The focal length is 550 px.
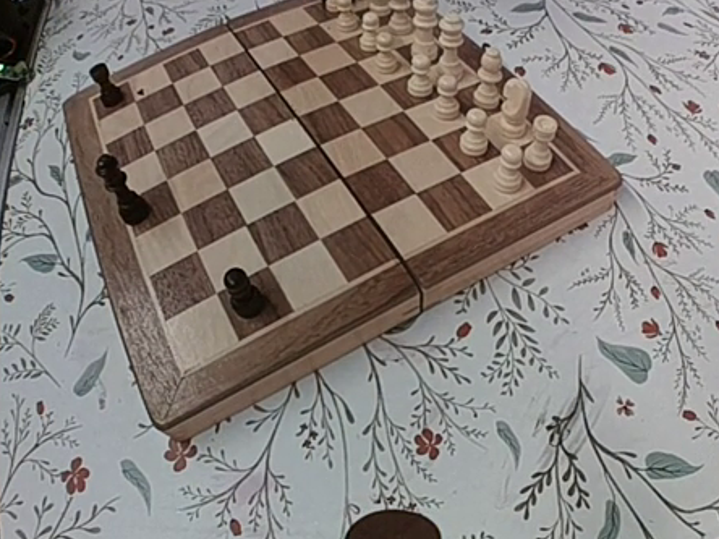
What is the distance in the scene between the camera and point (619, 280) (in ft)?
0.944

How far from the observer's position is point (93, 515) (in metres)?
0.240

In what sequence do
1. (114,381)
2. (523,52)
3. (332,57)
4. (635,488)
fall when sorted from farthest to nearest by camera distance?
(523,52), (332,57), (114,381), (635,488)

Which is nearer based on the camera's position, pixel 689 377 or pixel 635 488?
pixel 635 488

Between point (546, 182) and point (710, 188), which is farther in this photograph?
point (710, 188)

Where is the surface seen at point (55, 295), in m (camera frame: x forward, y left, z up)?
(0.312, 0.191, -0.014)

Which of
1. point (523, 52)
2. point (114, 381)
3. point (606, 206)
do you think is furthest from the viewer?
point (523, 52)

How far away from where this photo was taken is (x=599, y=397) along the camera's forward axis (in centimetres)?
25.4

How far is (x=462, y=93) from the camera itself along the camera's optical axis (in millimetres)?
341

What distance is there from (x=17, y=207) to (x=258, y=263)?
0.221 m

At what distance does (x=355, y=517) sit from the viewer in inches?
9.23

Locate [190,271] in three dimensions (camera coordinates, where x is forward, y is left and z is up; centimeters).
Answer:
(28.2, 8.9, 0.0)

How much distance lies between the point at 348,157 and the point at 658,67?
281 mm

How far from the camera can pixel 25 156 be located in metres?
0.386

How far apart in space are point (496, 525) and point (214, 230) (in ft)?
0.682

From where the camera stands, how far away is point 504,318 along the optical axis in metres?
0.282

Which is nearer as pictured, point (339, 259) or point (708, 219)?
point (339, 259)

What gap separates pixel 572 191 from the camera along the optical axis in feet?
0.956

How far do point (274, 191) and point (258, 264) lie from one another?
0.048 meters

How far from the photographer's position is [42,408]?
27.2cm

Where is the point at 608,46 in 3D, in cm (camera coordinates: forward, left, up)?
(40.4, -20.4, 19.0)

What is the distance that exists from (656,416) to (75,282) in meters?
0.343

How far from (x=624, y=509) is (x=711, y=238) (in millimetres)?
182
